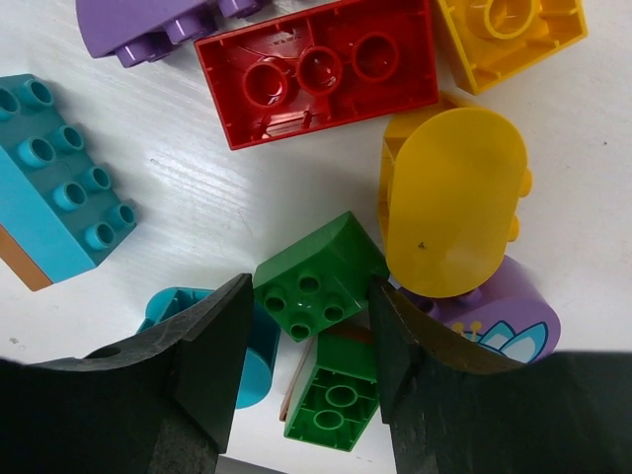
Operator: What's nearer the camera in this picture, the spot at pixel column 224, row 305 or the spot at pixel column 71, row 337?
Robot: spot at pixel column 224, row 305
Operator: How far is the spot at pixel column 400, row 312 from me, looking through this camera? [centimetres] Roughly is fine. Just the number.
Robot: 10
Operator: Between the spot at pixel column 185, row 335 and the spot at pixel column 585, row 310, what's closest to the camera?
Robot: spot at pixel column 185, row 335
Operator: What's the distance from my viewpoint to the spot at pixel column 119, row 352? [centimetres] Roughly is fine. Just the number.
Robot: 8
Operator: depth of the spot at pixel column 443, row 203
[centimetres] Roughly is fine. Just the number.
Robot: 12
Operator: What's the straight distance from the spot at pixel column 224, row 305 over to the spot at pixel column 185, row 335? [centimetres] Roughly is fine. Just the number.
Robot: 2
Operator: Q: distance between the spot at pixel column 400, row 312 and the spot at pixel column 119, row 352? [centimetres] Roughly is fine. Just the number.
Robot: 7
